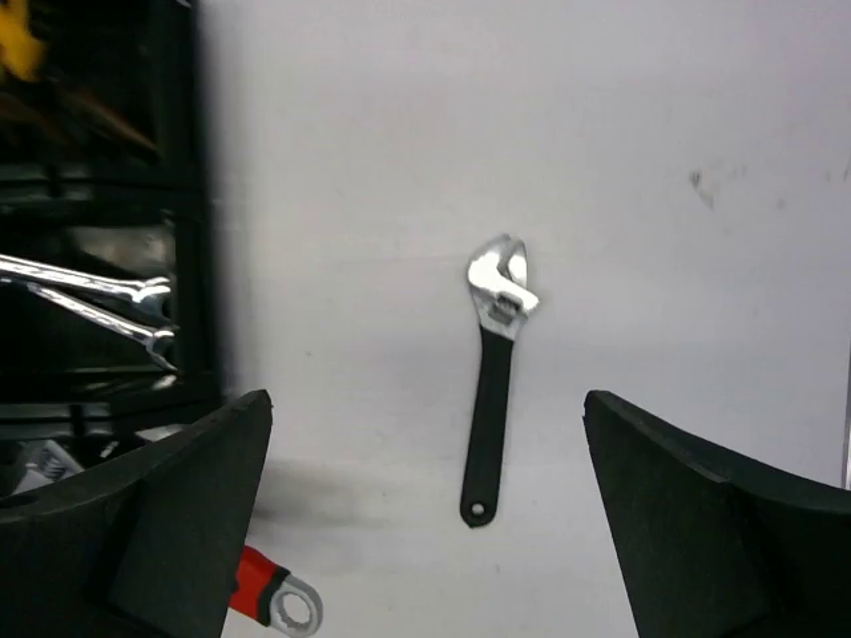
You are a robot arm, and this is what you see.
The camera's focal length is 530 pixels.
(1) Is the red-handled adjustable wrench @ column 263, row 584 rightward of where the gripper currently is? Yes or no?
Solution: no
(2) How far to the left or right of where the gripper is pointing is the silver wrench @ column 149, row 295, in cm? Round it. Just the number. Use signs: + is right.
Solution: -16
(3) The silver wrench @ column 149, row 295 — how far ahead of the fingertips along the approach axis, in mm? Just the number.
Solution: 135
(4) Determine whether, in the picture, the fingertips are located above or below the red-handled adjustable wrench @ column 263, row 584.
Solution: above
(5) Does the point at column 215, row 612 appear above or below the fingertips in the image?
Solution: below
